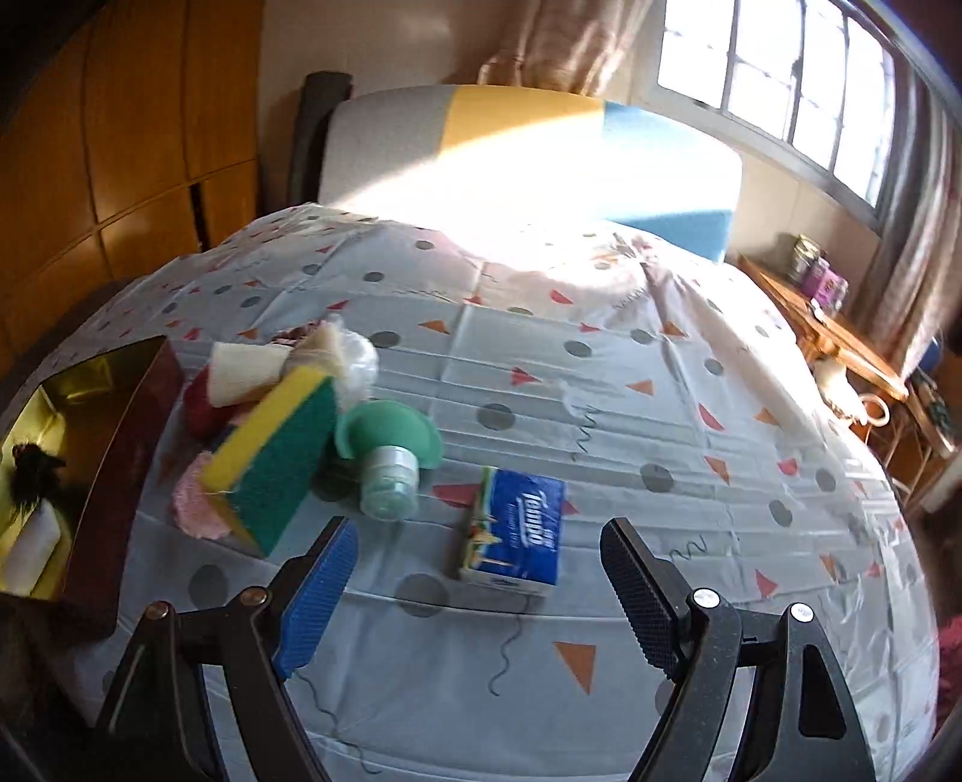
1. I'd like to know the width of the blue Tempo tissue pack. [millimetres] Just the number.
52
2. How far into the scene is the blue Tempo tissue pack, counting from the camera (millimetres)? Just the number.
208
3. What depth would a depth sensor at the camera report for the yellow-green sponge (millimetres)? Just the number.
168
